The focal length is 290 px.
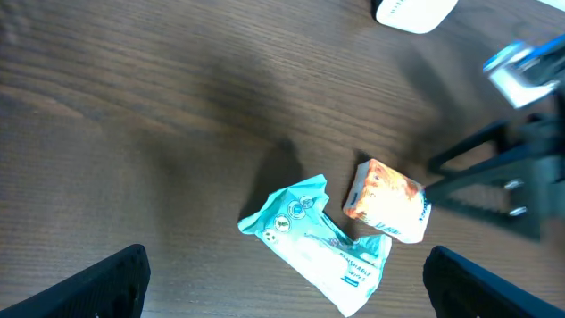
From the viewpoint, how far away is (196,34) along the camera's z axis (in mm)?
277

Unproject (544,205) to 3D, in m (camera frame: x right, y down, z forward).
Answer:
(0.174, 0.031, 0.188)

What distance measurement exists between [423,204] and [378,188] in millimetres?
48

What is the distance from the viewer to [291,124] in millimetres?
281

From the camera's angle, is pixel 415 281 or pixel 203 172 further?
pixel 415 281

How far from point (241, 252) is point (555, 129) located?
250 mm

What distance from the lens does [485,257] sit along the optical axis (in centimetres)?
30.8

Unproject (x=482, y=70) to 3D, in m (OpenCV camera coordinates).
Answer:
(0.276, -0.123, 0.393)

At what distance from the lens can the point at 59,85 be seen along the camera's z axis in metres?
0.228

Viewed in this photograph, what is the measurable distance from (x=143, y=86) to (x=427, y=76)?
12.67 inches

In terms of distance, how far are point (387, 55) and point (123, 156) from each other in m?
0.303

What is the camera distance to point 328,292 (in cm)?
22.4

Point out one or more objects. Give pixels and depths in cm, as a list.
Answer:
- teal packet [319,244]: 20.9 cm

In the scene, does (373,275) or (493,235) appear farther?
(493,235)

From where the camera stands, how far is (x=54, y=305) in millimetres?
61

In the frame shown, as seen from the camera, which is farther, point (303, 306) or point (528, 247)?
point (528, 247)

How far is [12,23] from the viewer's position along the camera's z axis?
23.1cm

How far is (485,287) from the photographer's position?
6.8 cm
